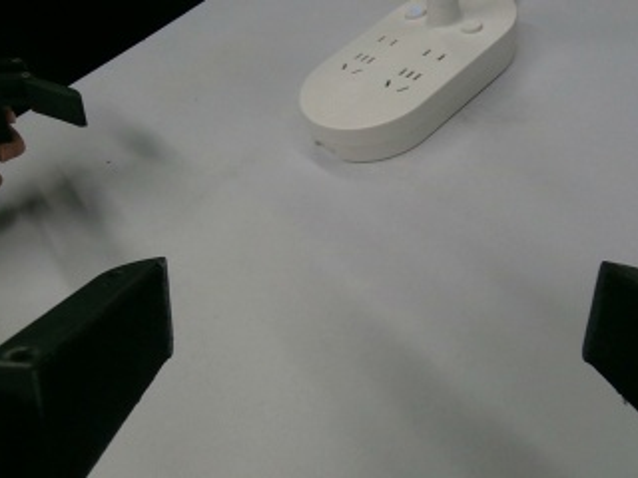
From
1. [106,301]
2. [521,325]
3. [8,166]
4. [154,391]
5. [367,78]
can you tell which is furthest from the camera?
[8,166]

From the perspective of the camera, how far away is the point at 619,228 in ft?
0.695

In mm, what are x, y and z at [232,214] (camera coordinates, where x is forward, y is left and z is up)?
(300, 59, 17)

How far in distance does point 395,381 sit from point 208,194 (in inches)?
7.62

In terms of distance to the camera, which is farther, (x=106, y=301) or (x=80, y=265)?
(x=80, y=265)

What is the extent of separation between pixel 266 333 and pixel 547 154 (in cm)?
19.3

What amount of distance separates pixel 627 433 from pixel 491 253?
96 millimetres

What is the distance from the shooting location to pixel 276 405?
21.2 centimetres

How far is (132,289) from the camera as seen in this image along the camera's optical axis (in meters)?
0.080

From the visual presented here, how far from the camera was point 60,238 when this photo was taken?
0.339 meters

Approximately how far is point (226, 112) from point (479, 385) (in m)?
0.297

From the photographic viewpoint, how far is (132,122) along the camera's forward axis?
0.414m

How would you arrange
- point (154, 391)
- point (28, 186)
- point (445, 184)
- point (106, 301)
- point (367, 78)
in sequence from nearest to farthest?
point (106, 301) < point (154, 391) < point (445, 184) < point (367, 78) < point (28, 186)

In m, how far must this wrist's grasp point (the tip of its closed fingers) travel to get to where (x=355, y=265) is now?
0.134

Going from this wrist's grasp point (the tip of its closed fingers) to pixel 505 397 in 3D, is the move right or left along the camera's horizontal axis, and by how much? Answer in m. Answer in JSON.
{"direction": "right", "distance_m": 0.068}

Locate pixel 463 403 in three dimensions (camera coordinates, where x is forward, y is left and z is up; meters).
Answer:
(0.187, -0.063, -0.072)

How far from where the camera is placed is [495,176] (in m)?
0.254

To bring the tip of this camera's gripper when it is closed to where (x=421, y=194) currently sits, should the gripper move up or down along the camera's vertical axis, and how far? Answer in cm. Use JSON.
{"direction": "up", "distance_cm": 3.4}

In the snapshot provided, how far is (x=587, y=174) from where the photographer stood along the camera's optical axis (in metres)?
0.235

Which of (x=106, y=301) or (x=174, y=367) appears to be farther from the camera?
(x=174, y=367)

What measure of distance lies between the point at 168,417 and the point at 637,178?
27.7cm

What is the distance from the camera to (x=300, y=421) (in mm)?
204

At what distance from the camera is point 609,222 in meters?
0.215

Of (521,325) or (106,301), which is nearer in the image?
(106,301)

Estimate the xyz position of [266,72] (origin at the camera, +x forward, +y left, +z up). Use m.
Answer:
(0.396, 0.048, 0.152)

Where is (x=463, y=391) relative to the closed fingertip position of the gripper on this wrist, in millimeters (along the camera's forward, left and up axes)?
(78, -52, -61)

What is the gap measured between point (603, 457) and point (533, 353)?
45 mm
